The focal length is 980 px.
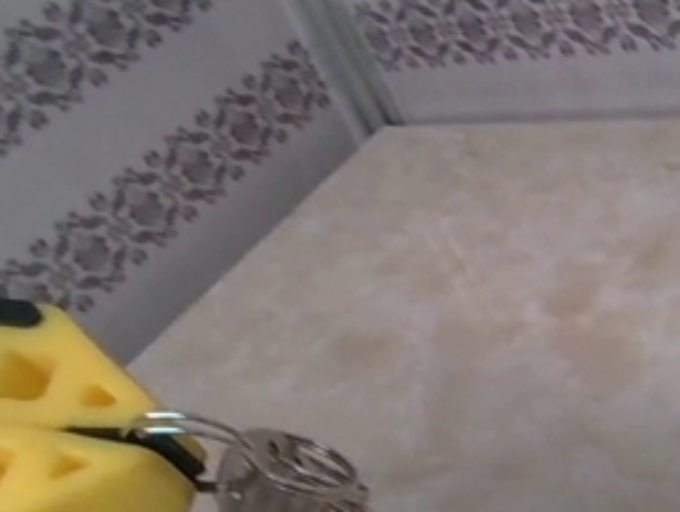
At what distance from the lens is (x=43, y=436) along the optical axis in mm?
163

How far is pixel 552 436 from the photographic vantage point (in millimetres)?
495

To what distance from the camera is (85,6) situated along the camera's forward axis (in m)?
0.81

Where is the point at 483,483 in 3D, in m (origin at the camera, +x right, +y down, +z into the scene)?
(0.074, 0.118, 0.492)

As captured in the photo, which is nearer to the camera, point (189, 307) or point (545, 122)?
point (545, 122)

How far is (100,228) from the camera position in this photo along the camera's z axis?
0.83 metres

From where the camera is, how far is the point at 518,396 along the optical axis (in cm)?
53.3

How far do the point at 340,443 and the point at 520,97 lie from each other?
404 mm

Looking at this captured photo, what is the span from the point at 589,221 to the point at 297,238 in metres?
0.28

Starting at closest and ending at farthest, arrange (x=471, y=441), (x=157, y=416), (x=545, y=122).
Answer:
(x=157, y=416), (x=471, y=441), (x=545, y=122)

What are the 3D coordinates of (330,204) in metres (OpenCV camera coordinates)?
(-0.006, -0.044, 0.864)

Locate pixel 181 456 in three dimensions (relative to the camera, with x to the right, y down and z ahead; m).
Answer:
(-0.025, 0.033, 0.164)

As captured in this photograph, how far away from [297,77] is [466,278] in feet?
1.17

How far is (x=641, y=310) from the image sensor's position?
1.778 ft

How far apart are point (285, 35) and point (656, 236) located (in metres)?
0.46

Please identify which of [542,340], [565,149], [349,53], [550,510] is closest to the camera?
[550,510]

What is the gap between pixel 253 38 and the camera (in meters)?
0.91

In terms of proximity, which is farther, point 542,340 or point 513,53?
point 513,53

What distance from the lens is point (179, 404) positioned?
707 millimetres

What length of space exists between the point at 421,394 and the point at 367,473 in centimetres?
6.2

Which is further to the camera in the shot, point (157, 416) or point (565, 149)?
point (565, 149)

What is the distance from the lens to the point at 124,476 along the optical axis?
0.16 metres

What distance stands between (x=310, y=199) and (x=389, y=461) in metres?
0.39
